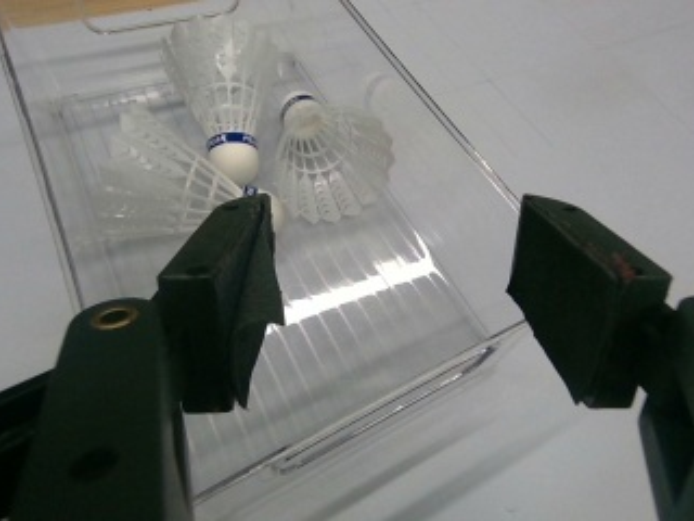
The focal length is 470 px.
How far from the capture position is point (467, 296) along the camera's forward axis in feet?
0.799

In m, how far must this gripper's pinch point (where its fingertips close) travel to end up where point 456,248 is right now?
0.160

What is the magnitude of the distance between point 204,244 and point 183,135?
216 mm

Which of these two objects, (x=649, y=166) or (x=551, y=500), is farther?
(x=649, y=166)

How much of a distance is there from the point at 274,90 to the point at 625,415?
274mm

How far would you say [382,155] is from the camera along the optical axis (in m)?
0.242

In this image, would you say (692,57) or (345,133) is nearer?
(345,133)

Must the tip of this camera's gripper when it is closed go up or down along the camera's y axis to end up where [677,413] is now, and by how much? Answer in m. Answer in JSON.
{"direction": "down", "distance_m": 0.028}

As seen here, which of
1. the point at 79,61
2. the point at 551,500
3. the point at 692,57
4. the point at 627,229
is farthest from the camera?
the point at 692,57

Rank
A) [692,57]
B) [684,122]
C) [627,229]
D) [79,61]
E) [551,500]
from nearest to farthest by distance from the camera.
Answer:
[551,500] → [627,229] → [79,61] → [684,122] → [692,57]

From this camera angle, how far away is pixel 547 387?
0.728 ft

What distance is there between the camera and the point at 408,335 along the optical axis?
0.750 feet

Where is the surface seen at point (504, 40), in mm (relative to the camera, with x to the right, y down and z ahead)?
(127, -178, 373)

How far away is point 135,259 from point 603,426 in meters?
0.239

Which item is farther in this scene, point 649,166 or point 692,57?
point 692,57

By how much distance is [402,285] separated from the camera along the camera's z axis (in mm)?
243

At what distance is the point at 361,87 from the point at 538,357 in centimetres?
20.9

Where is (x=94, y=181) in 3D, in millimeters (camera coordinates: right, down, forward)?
(-134, -42, 257)

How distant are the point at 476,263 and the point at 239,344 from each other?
19.1 cm

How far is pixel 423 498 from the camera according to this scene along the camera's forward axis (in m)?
0.191

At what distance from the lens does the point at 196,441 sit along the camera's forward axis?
0.636ft

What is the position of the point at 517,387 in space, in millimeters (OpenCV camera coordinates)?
(82, 61, 220)

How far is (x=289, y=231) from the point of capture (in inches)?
9.97

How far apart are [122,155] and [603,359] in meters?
0.190

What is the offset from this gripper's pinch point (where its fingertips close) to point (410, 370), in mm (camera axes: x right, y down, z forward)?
(20, 56, 112)

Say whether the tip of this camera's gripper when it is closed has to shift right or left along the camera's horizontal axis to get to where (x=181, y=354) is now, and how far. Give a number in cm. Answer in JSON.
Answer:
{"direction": "left", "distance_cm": 3.8}

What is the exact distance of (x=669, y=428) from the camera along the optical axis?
0.069 metres
